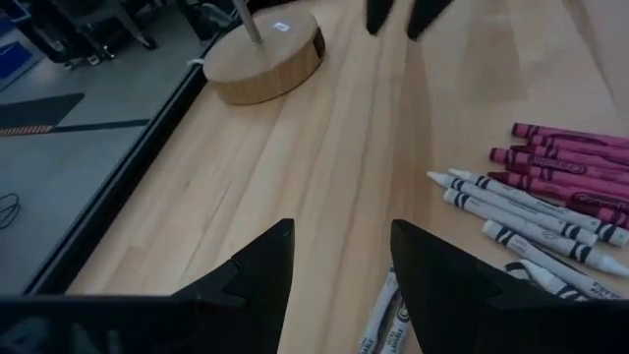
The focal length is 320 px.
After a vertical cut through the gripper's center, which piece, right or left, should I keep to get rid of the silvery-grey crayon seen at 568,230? left
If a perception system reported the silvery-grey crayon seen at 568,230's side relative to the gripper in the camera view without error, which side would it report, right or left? right
